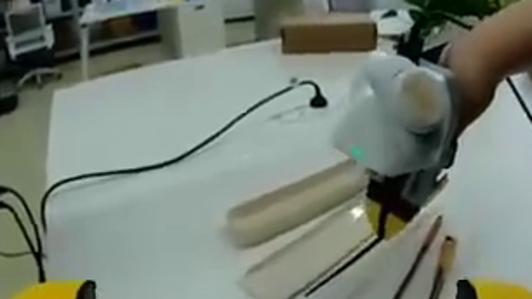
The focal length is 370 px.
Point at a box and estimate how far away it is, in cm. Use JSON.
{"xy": [312, 33], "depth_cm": 111.4}
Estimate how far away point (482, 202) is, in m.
0.44
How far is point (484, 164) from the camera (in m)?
0.53
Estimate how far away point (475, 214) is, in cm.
42.0
